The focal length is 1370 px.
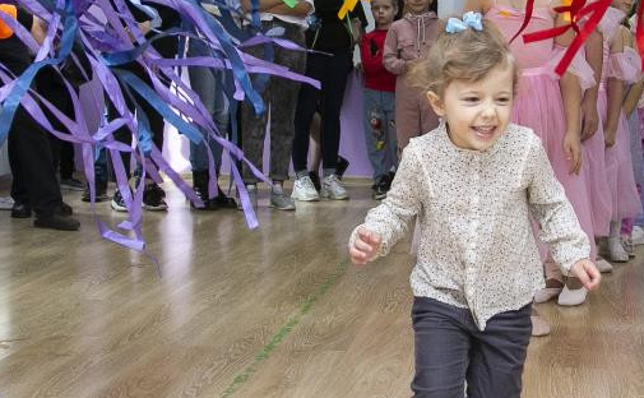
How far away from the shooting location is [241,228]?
19.6 ft

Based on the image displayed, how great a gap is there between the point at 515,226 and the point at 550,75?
176cm

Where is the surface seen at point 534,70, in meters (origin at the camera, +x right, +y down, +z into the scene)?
(0.62, -0.37, 3.93)

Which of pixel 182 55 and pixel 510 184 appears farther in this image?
pixel 182 55

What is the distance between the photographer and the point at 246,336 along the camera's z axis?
12.3 ft

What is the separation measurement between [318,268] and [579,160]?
121 centimetres

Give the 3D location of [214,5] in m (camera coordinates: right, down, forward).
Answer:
(-0.22, -0.40, 2.85)

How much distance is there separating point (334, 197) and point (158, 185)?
3.20 ft

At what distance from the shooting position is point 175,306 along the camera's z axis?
415 centimetres

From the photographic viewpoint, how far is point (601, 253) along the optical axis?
17.1 ft

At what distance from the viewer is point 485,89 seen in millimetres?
2189

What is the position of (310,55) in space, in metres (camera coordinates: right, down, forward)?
(-0.06, -0.74, 7.10)

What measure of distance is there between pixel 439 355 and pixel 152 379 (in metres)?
1.21

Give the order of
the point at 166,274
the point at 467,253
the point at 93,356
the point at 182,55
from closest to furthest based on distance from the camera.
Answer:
the point at 467,253, the point at 182,55, the point at 93,356, the point at 166,274

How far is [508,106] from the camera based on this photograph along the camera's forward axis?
2258 millimetres

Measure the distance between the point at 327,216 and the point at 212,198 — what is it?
0.58m

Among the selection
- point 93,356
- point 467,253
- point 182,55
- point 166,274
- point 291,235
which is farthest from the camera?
point 291,235

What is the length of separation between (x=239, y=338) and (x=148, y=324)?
1.06ft

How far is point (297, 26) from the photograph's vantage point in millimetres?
6711

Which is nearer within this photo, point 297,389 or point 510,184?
point 510,184

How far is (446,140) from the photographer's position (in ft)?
7.55

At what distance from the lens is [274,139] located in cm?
694

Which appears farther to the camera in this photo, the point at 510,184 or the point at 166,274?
the point at 166,274
